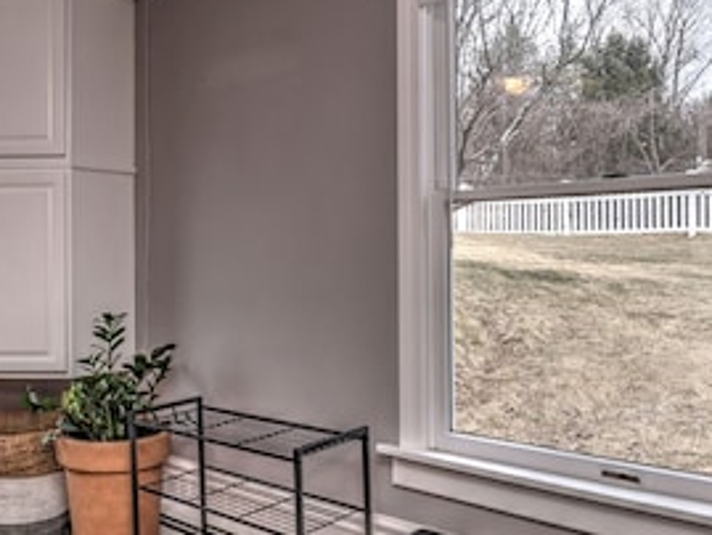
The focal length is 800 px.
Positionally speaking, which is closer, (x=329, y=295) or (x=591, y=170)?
(x=591, y=170)

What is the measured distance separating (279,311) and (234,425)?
17.2 inches

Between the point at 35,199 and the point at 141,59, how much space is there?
681 mm

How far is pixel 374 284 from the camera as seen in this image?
91.1 inches

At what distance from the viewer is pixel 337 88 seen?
238 cm

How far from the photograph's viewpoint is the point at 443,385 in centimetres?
222

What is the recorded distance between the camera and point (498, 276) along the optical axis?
217cm

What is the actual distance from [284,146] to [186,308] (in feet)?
2.31

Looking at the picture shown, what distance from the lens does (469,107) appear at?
2202mm

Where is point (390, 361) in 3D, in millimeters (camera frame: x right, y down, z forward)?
(76, 256, 2283)

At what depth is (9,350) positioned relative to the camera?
105 inches

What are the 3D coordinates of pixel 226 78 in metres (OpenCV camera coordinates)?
(-0.44, -0.64, 2.66)

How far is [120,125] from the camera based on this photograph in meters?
2.89

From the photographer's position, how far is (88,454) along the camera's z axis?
242cm

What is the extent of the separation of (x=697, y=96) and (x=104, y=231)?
188cm

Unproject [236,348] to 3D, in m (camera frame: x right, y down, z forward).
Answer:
(-0.40, 0.27, 2.64)

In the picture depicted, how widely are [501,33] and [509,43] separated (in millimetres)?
37

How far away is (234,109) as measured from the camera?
2.64 m

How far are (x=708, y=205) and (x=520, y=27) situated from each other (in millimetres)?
618

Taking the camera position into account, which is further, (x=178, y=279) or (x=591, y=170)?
(x=178, y=279)

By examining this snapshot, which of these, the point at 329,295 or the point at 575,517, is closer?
the point at 575,517
